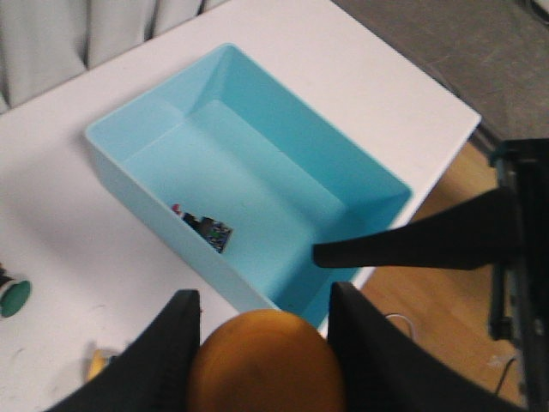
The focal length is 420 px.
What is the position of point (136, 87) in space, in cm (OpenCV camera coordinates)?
(-19.0, -13.7, 58.2)

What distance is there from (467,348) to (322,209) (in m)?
0.958

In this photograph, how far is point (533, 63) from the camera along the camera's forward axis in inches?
35.54

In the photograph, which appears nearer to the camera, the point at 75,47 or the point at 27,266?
the point at 27,266

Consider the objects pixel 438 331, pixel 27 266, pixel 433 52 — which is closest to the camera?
pixel 27 266

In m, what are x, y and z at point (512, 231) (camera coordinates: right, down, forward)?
(0.085, 0.016, 0.151)

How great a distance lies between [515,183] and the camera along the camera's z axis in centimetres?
15.6

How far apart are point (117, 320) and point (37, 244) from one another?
0.120 metres

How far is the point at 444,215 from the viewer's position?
167 mm

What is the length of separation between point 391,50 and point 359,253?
69.3 cm

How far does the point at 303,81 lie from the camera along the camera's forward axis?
0.679 metres

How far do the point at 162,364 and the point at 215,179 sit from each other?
0.471 metres

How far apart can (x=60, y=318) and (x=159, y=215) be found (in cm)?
14.0

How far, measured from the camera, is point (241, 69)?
0.563m

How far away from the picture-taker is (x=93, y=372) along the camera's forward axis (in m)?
0.399

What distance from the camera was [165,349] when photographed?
0.082 meters

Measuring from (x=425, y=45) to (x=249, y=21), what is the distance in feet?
1.174

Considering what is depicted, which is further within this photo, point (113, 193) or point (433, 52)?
point (433, 52)

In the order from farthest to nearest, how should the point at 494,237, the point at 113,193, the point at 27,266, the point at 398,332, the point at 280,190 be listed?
1. the point at 280,190
2. the point at 113,193
3. the point at 27,266
4. the point at 494,237
5. the point at 398,332

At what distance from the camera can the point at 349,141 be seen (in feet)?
1.723

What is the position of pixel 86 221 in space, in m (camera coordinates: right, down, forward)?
(-0.214, 0.039, 0.480)

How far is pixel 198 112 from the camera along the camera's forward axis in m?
0.582

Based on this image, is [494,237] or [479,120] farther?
[479,120]
